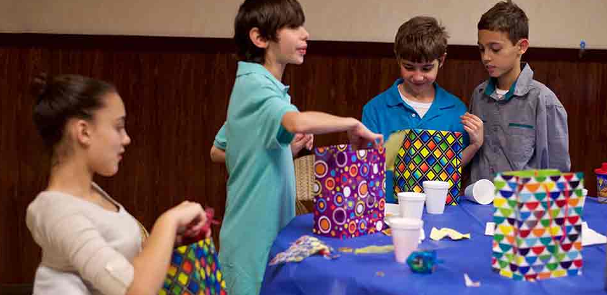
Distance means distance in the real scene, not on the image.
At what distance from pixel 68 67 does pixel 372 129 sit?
2.15 meters

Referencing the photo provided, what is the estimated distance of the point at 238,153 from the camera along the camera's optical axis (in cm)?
214

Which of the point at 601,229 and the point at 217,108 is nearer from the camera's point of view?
the point at 601,229

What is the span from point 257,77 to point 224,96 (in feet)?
6.66

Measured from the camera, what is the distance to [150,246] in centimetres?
141

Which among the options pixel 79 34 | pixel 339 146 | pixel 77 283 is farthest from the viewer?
pixel 79 34

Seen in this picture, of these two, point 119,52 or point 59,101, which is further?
point 119,52

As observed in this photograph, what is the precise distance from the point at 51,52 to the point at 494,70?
261 centimetres

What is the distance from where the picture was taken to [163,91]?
4070 millimetres

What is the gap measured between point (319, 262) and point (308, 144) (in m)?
0.75

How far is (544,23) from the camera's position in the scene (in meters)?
4.06

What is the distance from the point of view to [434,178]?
7.60 feet

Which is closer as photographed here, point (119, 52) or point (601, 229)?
point (601, 229)

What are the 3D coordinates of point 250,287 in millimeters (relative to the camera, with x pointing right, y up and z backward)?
(-159, -420, -2043)

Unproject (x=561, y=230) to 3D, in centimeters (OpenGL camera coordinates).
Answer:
(57, -18, -150)

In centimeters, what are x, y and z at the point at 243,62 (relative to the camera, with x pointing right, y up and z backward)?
(-19, 27, -218)

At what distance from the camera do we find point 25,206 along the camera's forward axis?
411cm

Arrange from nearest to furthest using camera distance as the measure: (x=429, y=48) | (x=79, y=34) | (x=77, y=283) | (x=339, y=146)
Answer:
1. (x=77, y=283)
2. (x=339, y=146)
3. (x=429, y=48)
4. (x=79, y=34)

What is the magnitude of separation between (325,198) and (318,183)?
0.15ft

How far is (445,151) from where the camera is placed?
2.32m

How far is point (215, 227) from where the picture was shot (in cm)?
423

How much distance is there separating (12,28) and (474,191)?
9.71 ft

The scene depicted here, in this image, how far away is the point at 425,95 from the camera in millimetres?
2769
